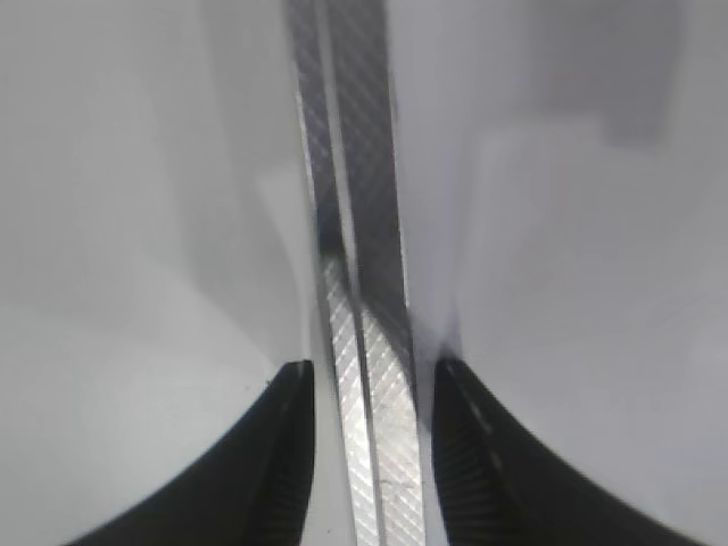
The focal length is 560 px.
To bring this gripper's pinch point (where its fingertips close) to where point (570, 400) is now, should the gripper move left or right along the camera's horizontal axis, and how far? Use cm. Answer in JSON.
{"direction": "right", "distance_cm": 4.7}

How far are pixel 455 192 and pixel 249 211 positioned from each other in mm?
42

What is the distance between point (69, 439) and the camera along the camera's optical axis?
0.442 feet

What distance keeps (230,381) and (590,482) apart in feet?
0.264

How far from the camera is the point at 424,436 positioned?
133 millimetres

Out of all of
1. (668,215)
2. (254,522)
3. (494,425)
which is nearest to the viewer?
(254,522)

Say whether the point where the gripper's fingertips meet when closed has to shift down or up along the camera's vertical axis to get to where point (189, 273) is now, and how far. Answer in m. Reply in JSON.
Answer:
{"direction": "up", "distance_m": 0.031}

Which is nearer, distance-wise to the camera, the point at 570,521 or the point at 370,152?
the point at 570,521

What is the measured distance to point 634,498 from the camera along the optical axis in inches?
5.80

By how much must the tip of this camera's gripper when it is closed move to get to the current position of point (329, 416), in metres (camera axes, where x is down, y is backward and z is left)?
(0.004, -0.014, 0.011)

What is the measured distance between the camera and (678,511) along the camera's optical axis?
0.149 m

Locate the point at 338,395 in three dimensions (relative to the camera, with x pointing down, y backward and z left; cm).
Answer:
(3.3, -13.0, 0.6)

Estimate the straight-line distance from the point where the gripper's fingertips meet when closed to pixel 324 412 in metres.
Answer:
0.018

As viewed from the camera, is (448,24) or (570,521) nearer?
(570,521)

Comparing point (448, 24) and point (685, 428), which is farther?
point (685, 428)

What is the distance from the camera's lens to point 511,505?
0.226 feet

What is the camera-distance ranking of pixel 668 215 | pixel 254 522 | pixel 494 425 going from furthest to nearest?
1. pixel 668 215
2. pixel 494 425
3. pixel 254 522

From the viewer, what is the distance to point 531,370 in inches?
5.17

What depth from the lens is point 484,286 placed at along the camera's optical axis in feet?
0.403

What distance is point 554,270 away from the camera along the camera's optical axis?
0.122 metres

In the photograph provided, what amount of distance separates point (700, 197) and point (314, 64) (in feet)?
0.271

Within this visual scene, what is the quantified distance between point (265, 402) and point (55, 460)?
0.246ft

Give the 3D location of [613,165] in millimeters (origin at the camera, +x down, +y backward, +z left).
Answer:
(-18, -113, -50)

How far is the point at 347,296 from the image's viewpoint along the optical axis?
0.119m

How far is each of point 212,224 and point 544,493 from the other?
0.077 metres

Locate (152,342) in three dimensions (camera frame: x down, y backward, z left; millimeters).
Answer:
(19, -124, 47)

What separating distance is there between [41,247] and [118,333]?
0.024m
